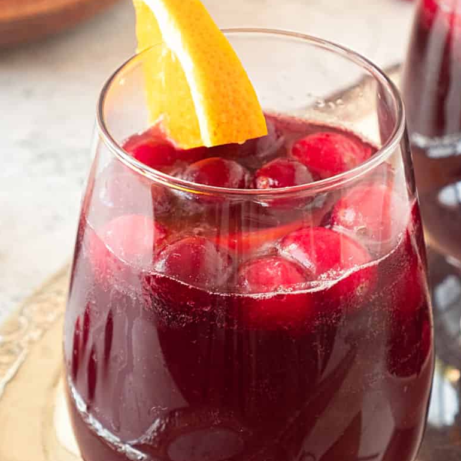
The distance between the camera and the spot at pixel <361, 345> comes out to 41.4 centimetres.
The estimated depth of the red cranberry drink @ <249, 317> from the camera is 40.2 centimetres.
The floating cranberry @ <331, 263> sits 40.5 centimetres from the camera.
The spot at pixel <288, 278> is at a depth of 40.1 centimetres.
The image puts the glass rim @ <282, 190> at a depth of 39.4 centimetres.
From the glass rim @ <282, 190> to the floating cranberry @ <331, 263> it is 2.1 centimetres.
